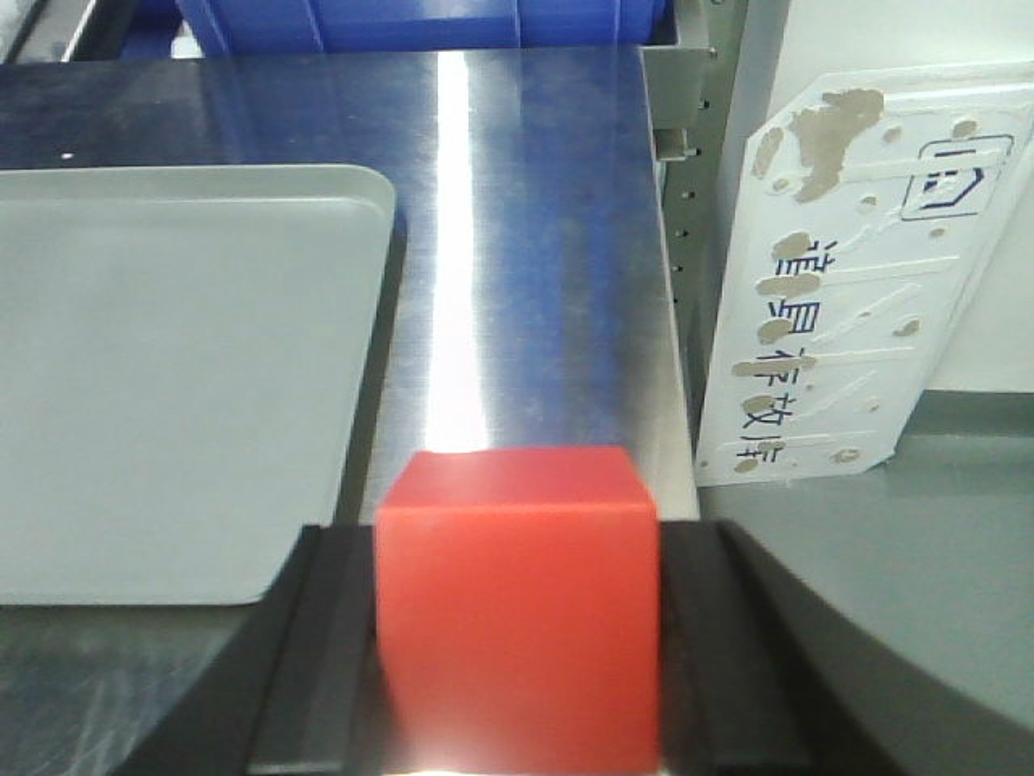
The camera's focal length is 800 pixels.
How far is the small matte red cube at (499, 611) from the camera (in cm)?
9.1
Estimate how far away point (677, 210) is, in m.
0.943
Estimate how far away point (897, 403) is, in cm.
109.8
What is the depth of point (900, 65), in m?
0.749
